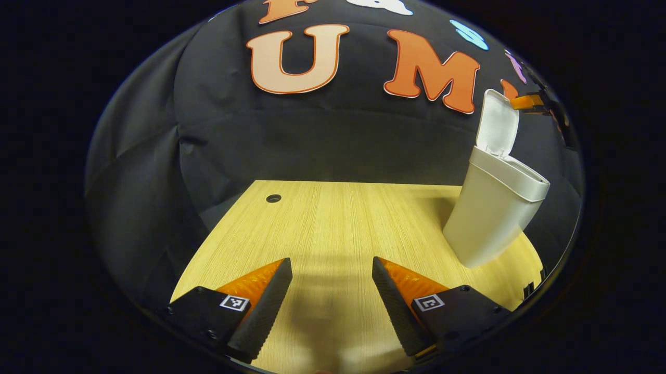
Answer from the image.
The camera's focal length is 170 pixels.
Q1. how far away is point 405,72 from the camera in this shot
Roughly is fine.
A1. 13 inches

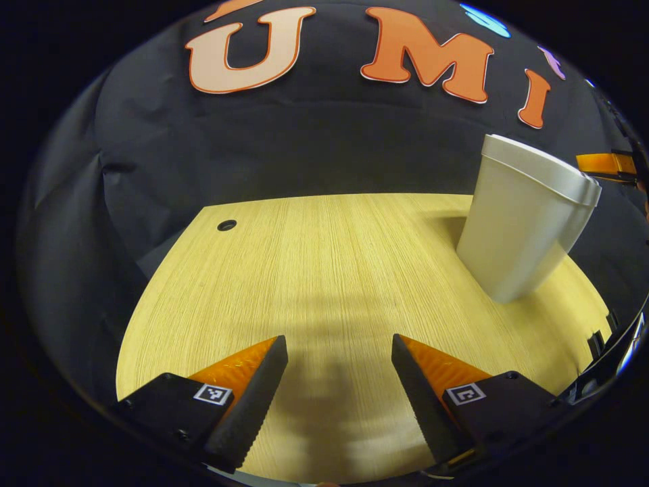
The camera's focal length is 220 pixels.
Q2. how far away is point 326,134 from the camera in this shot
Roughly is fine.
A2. 17 inches

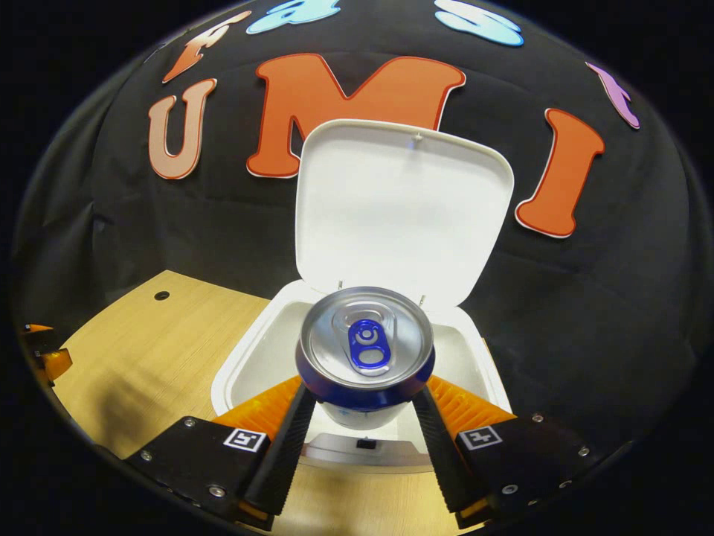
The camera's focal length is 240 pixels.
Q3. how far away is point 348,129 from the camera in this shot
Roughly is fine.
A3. 6 inches

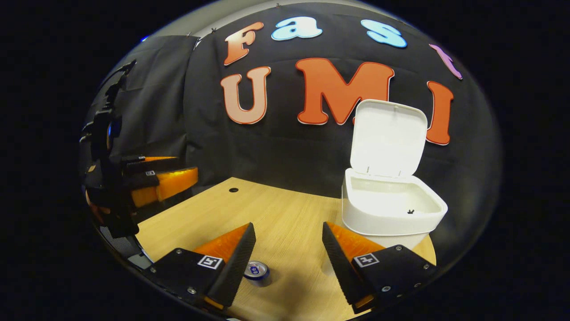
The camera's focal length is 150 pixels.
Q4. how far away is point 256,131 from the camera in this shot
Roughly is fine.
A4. 25 inches

